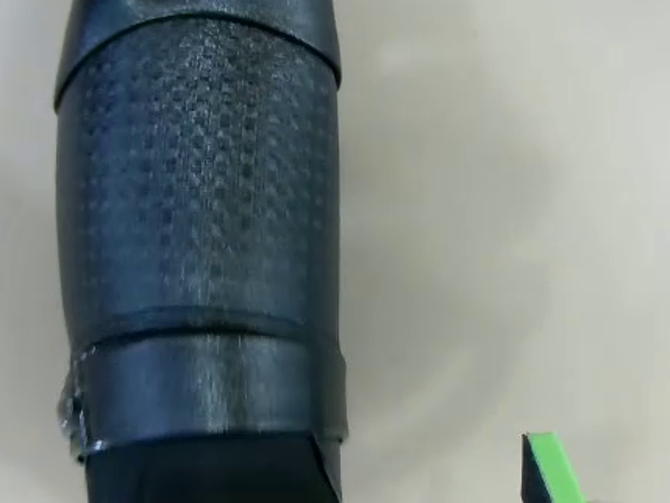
What's the camera-distance offset of the point at (377, 235) beyond the point at (74, 89) (cm)? Leave out the unit. Answer: 6.4
What's the camera-distance offset of the point at (541, 233) beyond the shoe at (200, 230) (cm)? Leave out the unit. Answer: 8.1
What's the camera-distance offset of the point at (583, 286) beyond the point at (419, 19) (cm)? Leave out the unit. Answer: 3.9
What's the camera-distance offset of the point at (561, 400) beyond the point at (459, 230) (cm)? Leave out the unit. Answer: 3.2
Compute the norm of the vector from the point at (74, 89) to the shoe at (200, 230). Use cm. Leave out the unit. Answer: 5.5
